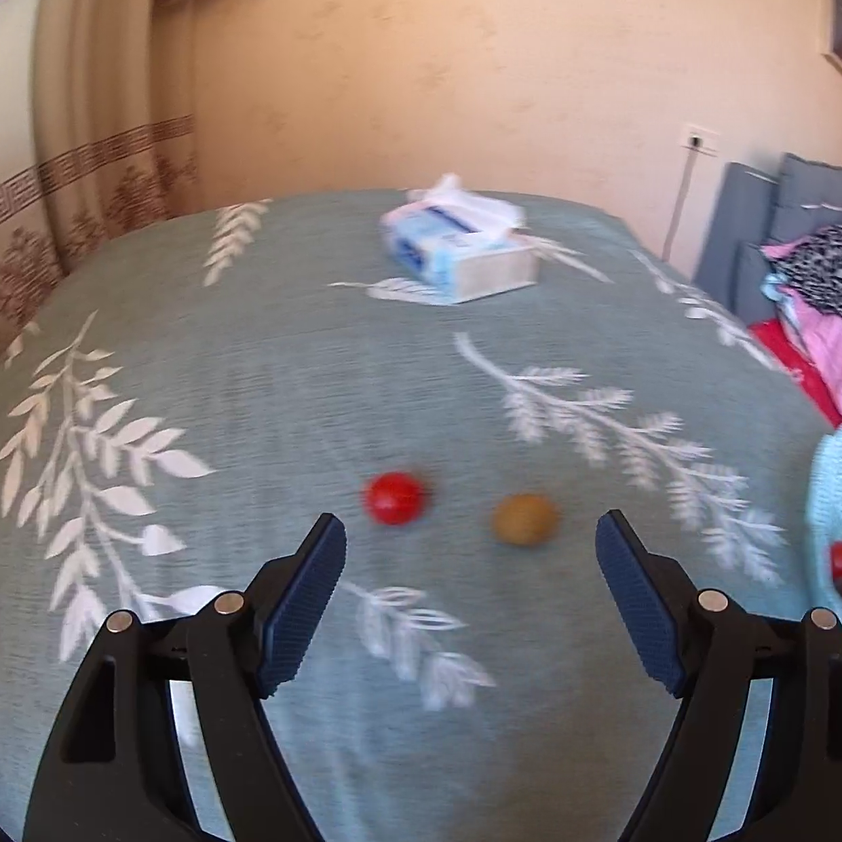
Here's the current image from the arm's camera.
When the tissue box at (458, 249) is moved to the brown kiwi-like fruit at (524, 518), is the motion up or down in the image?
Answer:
Down
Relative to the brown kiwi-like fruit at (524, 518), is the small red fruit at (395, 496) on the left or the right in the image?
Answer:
Left
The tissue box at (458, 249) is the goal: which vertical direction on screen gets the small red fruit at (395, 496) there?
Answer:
Up
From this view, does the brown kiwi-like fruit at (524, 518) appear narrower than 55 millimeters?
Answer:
Yes
